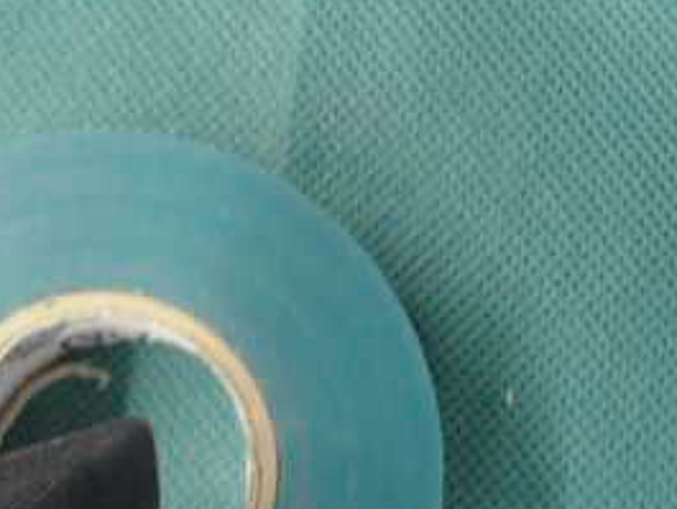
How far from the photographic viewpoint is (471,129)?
195 mm

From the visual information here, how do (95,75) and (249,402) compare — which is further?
(95,75)

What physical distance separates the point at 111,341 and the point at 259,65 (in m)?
0.037

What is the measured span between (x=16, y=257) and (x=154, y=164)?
1.7 cm

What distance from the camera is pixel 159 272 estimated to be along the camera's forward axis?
0.176 meters

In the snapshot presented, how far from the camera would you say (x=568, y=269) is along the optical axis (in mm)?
192

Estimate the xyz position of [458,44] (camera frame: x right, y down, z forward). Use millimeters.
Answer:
(14, -24, 197)

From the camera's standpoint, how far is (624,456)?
187mm

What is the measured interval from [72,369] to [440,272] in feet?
0.142

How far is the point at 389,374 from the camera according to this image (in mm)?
172

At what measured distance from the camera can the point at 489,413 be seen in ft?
0.619

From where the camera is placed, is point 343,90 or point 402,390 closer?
point 402,390

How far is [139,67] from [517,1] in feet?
0.147

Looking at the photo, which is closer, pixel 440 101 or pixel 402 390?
pixel 402 390

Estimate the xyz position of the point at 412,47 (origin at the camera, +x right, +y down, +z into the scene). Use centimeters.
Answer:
(0.9, -2.4, 19.7)

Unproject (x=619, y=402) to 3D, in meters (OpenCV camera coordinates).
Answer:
(0.032, 0.017, 0.188)

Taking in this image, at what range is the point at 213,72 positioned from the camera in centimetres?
19.8

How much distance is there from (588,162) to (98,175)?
5.6cm

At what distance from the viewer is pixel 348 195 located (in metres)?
0.194

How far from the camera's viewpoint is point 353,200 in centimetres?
19.4
